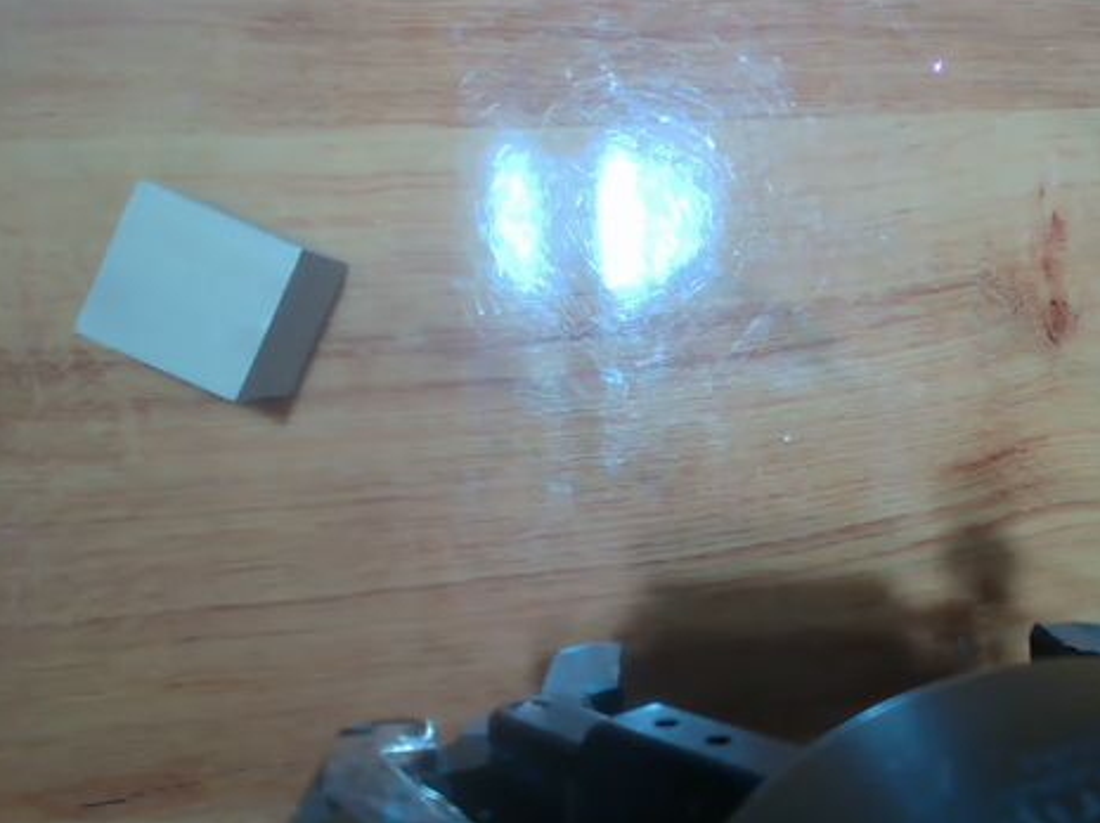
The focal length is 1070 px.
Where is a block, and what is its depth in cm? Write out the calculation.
Location: (209, 301)
Edge pixels: (107, 255), (316, 344)
Span in pixels = √((316 − 107)² + (344 − 255)²) = 227 px
Actual span ≈ 8.0 cm
Depth = focal length × actual span / span in pixels = 1070 × 8.0 / 227 = 37.7 cm
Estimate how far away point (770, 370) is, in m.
0.42
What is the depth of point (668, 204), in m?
0.42
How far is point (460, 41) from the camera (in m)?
0.42
